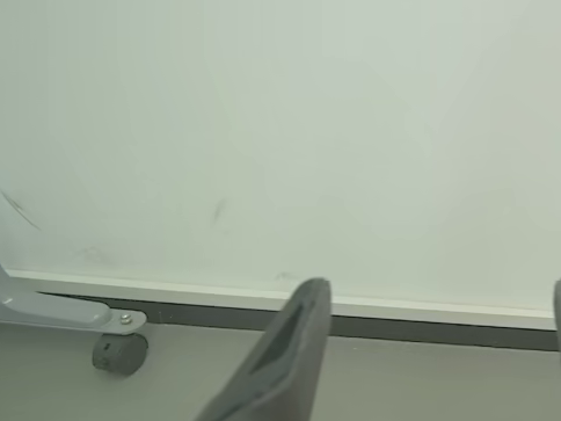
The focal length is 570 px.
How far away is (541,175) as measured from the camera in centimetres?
60.2

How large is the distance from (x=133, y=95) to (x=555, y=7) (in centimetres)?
46.0

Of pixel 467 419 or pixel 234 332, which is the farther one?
pixel 234 332

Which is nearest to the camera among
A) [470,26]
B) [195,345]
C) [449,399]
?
[470,26]

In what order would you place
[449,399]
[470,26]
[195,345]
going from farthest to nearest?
[195,345], [449,399], [470,26]

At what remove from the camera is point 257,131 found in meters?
0.67

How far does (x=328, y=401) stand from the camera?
68.2 cm

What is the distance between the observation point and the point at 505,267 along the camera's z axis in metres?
0.66

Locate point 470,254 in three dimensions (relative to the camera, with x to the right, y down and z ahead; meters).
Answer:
(0.235, 0.052, 0.669)

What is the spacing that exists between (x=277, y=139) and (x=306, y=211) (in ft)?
0.30

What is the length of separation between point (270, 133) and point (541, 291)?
390 millimetres

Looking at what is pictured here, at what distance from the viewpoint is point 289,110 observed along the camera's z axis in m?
0.65

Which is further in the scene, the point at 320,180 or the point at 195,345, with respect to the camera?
the point at 195,345

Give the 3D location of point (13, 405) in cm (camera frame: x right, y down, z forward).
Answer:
(-30.9, 23.2, 73.1)

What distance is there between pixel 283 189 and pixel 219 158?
79mm

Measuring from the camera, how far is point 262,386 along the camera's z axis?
0.282 feet

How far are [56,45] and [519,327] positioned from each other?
2.095ft

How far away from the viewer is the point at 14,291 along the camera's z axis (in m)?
0.77

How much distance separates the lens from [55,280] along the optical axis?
32.30 inches

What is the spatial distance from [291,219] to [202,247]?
12.6 centimetres

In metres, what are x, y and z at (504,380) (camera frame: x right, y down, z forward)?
(0.290, 0.224, 0.675)

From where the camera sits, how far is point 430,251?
0.68m

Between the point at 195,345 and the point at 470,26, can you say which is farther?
the point at 195,345
